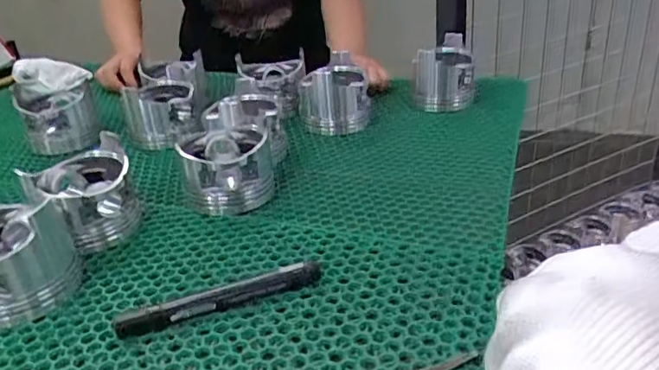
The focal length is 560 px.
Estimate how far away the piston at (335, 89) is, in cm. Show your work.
Opposite edges: (335, 51), (335, 136)
Physical size ≈ 10.4 cm
Apparent size = 136 − 51 = 85 px
Distance = focal length × physical size ÷ apparent size = 560 × 10.4 ÷ 85 = 68.5 cm
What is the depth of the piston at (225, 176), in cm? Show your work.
Opposite edges: (182, 179), (273, 165)
Physical size ≈ 8.7 cm
Apparent size = √((273 − 182)² + (179 − 165)²) = 92 px
Distance = focal length × physical size ÷ apparent size = 560 × 8.7 ÷ 92 = 53.0 cm
